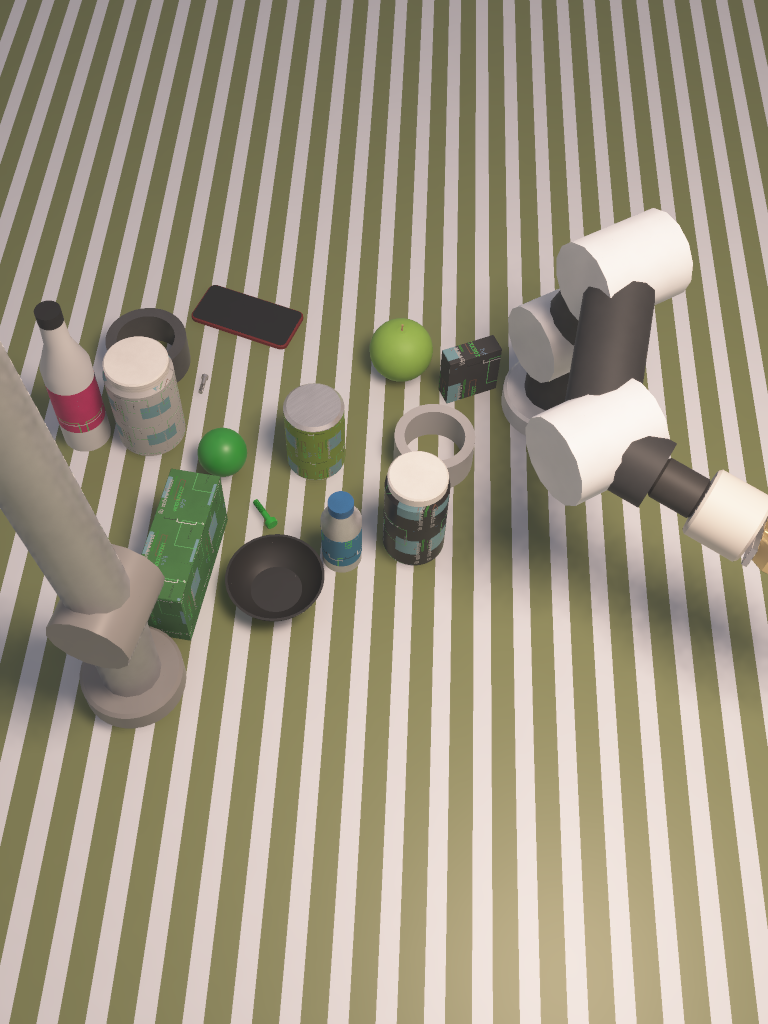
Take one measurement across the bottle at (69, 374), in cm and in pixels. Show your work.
True size ≈ 5.9 cm
Endpoints: (44, 383), (92, 367)
Size in the image = √((92 − 44)² + (383 − 367)²) = 51 px
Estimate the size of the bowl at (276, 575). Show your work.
True size ≈ 11.2 cm
Endpoints: (241, 610), (308, 544)
Size in the image = √((308 − 241)² + (610 − 544)²) = 94 px
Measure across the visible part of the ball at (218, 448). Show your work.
True size ≈ 6.0 cm
Endpoints: (205, 435), (239, 469)
Size in the image = √((239 − 205)² + (469 − 435)²) = 48 px
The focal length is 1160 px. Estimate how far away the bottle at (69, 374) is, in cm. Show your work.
Distance = focal length × true size ÷ size in the image = 1160 × 5.9 ÷ 51 = 134.2 cm
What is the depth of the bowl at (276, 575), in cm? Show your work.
Distance = focal length × true size ÷ size in the image = 1160 × 11.2 ÷ 94 = 138.2 cm
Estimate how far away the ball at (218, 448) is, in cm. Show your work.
Distance = focal length × true size ÷ size in the image = 1160 × 6.0 ÷ 48 = 145.0 cm
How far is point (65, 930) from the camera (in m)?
1.161
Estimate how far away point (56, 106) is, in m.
1.840
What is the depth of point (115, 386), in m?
1.367
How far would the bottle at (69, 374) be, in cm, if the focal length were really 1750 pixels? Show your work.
Distance = focal length × true size ÷ size in the image = 1750 × 5.9 ÷ 51 = 202.5 cm
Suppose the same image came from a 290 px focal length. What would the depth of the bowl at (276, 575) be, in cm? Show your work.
Distance = focal length × true size ÷ size in the image = 290 × 11.2 ÷ 94 = 34.6 cm
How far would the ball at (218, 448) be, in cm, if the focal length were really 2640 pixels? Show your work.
Distance = focal length × true size ÷ size in the image = 2640 × 6.0 ÷ 48 = 330.0 cm
